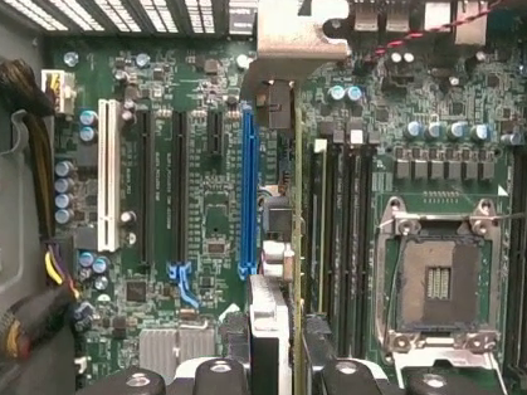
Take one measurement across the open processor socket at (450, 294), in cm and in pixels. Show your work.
Physical span ~ 7.6 cm
Edges: (376, 294), (498, 294)
Apparent span = 498 - 376 = 122 px
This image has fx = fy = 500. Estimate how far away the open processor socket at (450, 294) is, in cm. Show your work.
Depth = focal length * physical span / apparent span = 500 * 7.6 / 122 = 31.1 cm
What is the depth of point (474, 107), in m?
0.297
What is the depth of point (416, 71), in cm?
29.5
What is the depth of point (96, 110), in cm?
29.1
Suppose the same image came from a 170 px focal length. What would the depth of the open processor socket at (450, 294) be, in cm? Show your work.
Depth = focal length * physical span / apparent span = 170 * 7.6 / 122 = 10.6 cm
